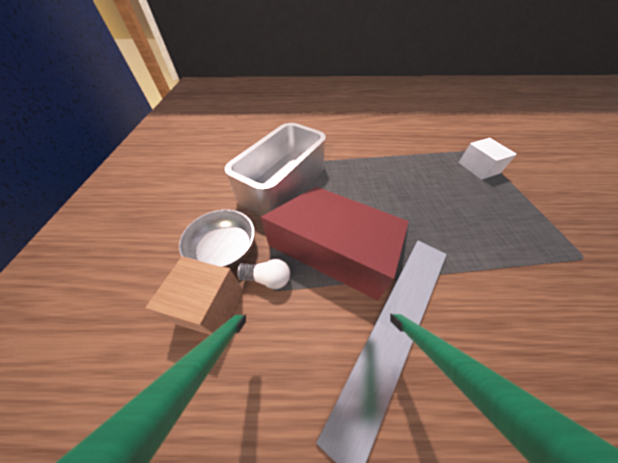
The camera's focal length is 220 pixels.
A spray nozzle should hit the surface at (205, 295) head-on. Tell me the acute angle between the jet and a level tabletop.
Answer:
approx. 90°
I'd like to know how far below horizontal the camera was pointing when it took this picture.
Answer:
approx. 53°
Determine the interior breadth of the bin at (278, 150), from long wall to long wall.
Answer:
approx. 60 millimeters
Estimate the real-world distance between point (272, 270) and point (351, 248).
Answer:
approx. 75 millimeters
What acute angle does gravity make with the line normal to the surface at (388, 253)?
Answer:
approx. 24°
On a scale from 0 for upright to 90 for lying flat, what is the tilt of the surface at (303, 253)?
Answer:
approx. 0°
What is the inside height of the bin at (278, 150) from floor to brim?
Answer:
approx. 45 millimeters
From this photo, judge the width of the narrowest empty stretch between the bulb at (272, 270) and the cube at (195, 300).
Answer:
approx. 4 millimeters
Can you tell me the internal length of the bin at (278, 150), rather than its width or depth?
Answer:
approx. 125 millimeters
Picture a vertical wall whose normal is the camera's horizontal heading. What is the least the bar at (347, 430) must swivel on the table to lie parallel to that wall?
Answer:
approx. 55°
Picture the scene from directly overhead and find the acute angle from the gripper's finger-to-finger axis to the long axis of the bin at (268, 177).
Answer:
approx. 57°
